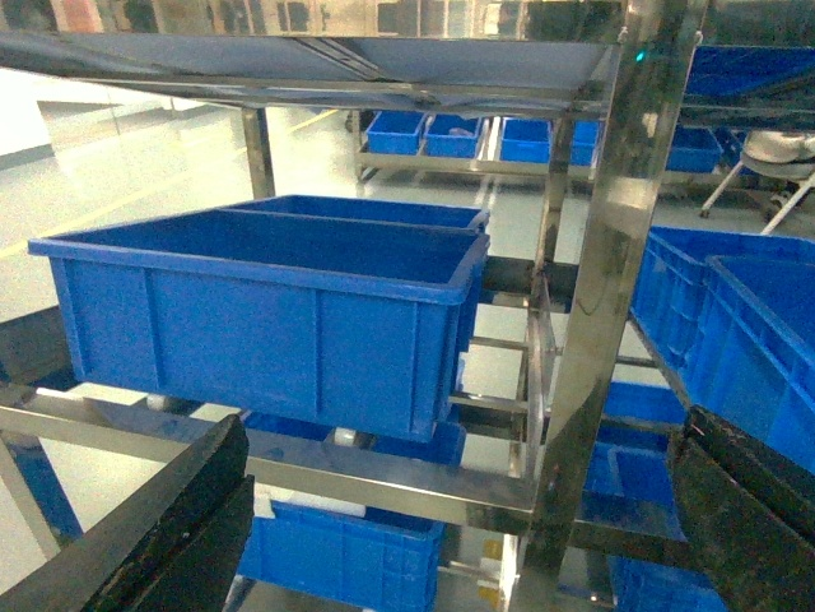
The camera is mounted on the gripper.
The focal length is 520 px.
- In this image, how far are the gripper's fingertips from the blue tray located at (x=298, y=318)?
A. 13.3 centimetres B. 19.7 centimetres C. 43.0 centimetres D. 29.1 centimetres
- C. 43.0 centimetres
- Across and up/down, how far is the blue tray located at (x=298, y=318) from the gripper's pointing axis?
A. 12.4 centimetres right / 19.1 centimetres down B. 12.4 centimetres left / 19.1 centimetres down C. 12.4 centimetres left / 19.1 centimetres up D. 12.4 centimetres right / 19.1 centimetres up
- B. 12.4 centimetres left / 19.1 centimetres down
